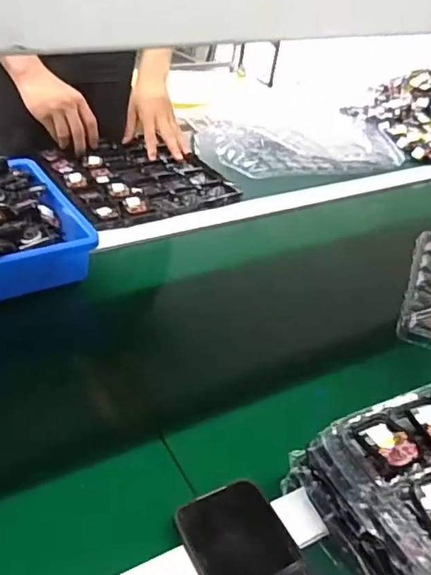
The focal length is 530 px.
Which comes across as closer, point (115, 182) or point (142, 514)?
point (142, 514)

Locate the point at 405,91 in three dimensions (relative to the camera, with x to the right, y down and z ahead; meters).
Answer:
(0.392, -0.409, 1.178)

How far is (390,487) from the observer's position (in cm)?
37.9

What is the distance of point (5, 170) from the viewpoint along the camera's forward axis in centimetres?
70.0

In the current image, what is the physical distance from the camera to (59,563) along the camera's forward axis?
41.7 centimetres

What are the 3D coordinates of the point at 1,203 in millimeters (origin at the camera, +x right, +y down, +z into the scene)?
(-257, -100, 620)

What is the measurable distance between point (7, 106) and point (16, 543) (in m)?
0.783

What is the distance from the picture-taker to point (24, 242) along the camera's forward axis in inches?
23.02

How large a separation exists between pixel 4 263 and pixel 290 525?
385 mm

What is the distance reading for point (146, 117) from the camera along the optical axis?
0.945 m

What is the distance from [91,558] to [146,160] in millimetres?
696

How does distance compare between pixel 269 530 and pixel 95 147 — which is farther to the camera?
pixel 95 147

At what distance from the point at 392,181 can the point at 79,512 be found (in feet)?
2.738

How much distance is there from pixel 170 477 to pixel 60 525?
0.100 metres

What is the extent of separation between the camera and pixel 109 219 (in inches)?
30.24

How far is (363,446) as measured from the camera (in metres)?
0.402

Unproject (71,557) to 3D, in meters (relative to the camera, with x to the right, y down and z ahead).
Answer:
(-0.118, 0.219, 0.419)

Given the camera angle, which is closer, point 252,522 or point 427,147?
point 252,522

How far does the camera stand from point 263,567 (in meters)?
0.380

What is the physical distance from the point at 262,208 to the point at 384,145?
299 mm

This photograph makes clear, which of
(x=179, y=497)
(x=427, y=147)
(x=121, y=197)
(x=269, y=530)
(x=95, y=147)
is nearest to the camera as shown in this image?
(x=269, y=530)

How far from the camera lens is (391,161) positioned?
0.983 meters

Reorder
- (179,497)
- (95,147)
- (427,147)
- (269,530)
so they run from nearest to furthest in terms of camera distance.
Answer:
(269,530), (179,497), (95,147), (427,147)
